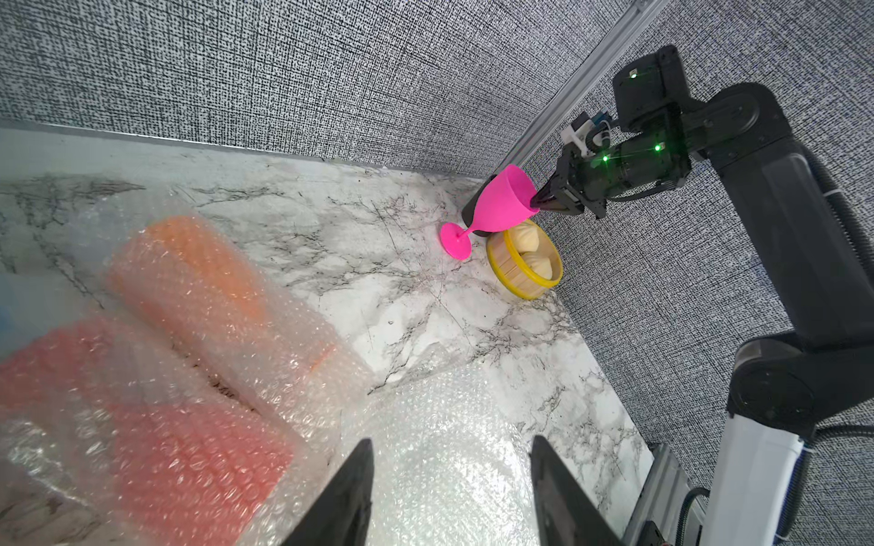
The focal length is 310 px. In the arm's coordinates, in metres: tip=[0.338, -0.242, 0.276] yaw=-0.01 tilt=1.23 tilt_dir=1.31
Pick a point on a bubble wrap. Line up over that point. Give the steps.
Bubble wrap: at (119, 429)
Going straight down, the gripper lands at: (277, 511)
Offset right in the picture ≈ -0.113 m
Offset up in the picture ≈ 0.030 m
Picture right, in the arm's axes = (cos(yaw), sin(yaw)) = (cos(-0.01), sin(-0.01)) = (1.000, -0.010)
Picture up, in the arm's axes = (-sin(yaw), cos(yaw)) = (0.010, 1.000)
Move = offset right * picture right + offset up * picture up = -0.113 * (1.000, -0.010) + 0.030 * (0.010, 1.000) = (-0.113, 0.031) m
New position = tip + move = (0.338, -0.242) + (-0.113, 0.031) = (0.225, -0.211) m
Distance to move = sqrt((-0.113)^2 + 0.031^2) = 0.117 m
Lined up to begin with (within 0.02 m)? 0.117 >= 0.02, so no
